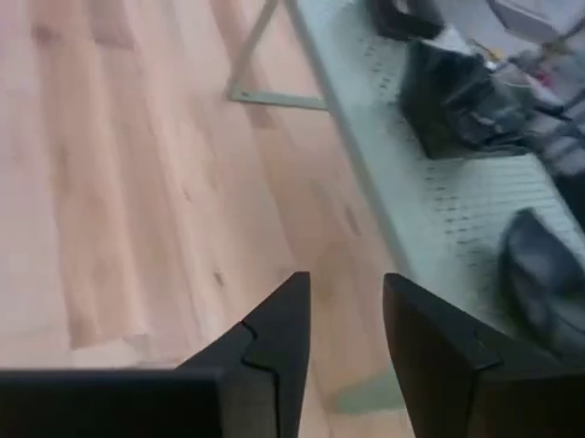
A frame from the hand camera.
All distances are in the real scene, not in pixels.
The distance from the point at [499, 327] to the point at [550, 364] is 7.5 inches.
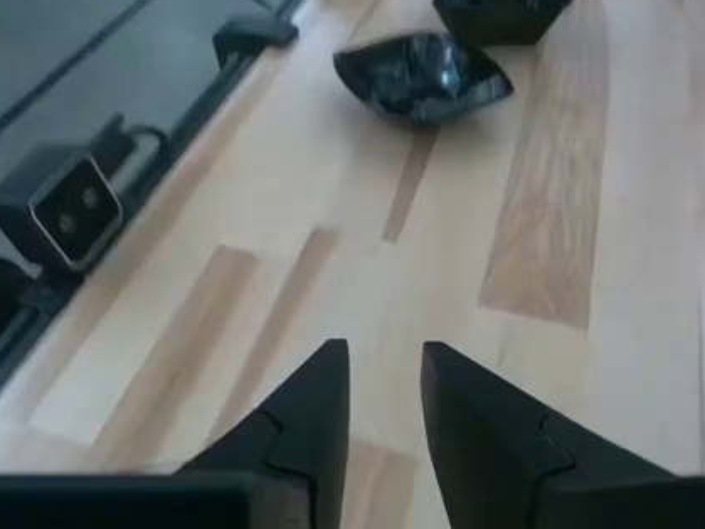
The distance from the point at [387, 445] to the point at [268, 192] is 6.1 inches.
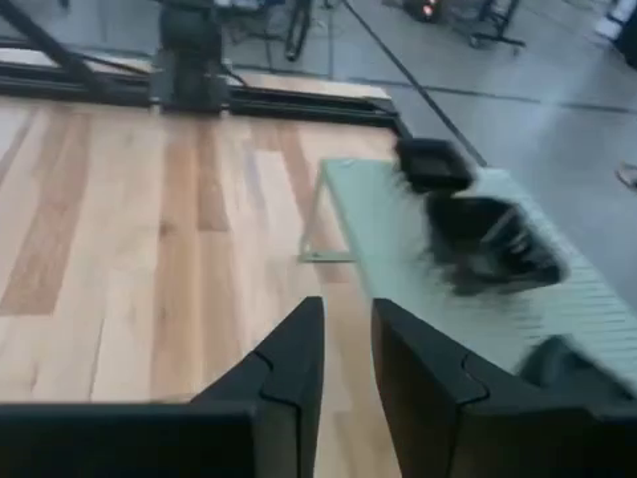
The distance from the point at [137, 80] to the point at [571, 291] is 27.0 inches.
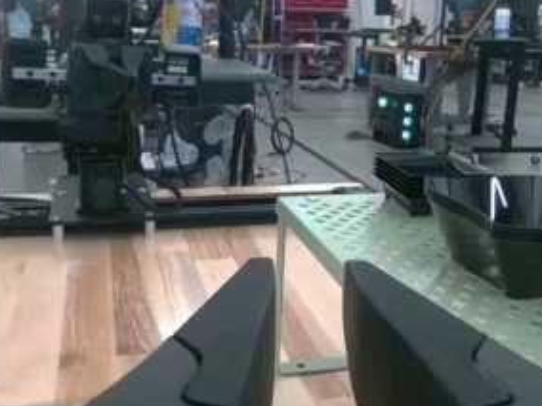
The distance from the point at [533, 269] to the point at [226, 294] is 9.0 inches.
